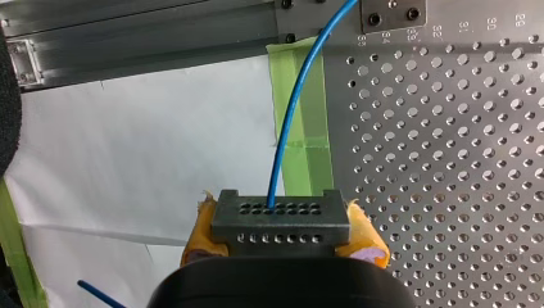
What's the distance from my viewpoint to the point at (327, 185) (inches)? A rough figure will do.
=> 15
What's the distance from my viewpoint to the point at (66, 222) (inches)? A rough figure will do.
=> 20
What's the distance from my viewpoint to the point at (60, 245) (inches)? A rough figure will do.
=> 20
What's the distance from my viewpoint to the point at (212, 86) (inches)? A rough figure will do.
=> 15
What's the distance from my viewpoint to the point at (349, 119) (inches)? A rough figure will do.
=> 14
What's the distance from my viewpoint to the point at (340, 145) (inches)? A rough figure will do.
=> 14
